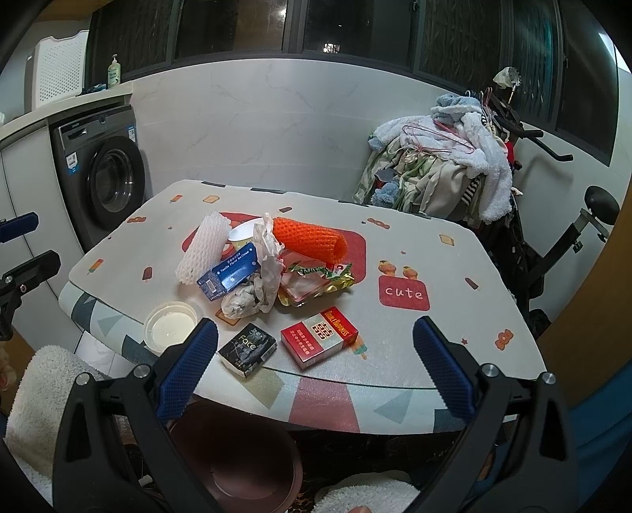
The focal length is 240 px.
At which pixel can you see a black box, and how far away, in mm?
[247,349], 278 mm

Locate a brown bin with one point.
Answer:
(233, 457)

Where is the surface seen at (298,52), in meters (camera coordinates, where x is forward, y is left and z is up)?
(0.999, 0.095, 1.101)

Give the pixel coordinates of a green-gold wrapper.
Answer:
(316, 282)

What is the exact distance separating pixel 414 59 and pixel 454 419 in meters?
1.64

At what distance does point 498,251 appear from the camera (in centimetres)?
98.1

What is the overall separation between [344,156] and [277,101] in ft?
1.57

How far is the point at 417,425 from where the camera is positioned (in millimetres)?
225

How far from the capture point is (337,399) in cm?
25.5

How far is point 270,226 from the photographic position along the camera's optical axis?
1.117ft

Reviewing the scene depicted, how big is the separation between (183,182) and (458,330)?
33.88 inches

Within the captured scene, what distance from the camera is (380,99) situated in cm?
107.4

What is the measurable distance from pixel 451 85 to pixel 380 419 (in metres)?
1.69

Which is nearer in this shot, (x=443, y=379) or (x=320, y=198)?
(x=443, y=379)

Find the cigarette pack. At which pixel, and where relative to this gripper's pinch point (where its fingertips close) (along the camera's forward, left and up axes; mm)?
[320, 337], offset (168, -4, -72)

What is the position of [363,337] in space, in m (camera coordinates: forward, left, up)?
(0.327, -0.067, -0.121)

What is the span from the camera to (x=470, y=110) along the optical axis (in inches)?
30.19

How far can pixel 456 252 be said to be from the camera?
1.722 feet

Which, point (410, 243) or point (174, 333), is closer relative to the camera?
point (174, 333)

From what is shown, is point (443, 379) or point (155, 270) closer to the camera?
point (443, 379)

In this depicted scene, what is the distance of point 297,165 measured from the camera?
1.28m
